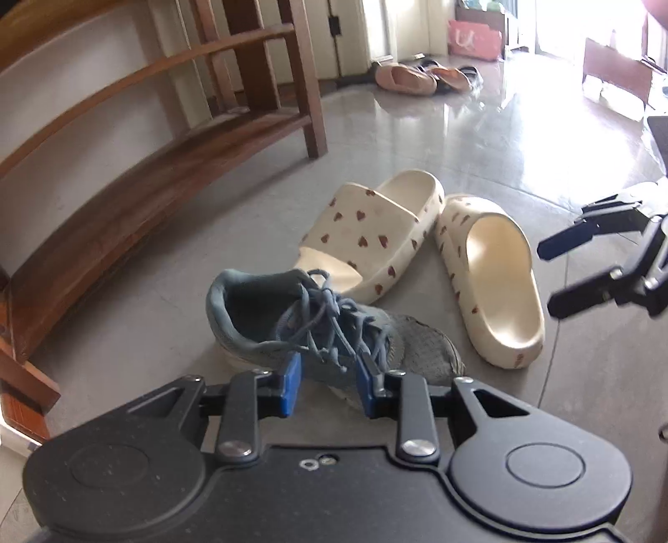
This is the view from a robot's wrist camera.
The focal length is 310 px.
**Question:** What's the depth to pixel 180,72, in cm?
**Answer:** 50.1 cm or so.

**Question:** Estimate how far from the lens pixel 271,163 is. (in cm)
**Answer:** That's 61.8 cm.

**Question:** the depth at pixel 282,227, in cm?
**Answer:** Around 45.8 cm.

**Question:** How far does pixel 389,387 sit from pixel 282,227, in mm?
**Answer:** Somewhere around 391 mm.

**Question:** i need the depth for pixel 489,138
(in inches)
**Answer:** 22.7 in.

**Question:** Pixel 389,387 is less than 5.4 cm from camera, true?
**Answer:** no

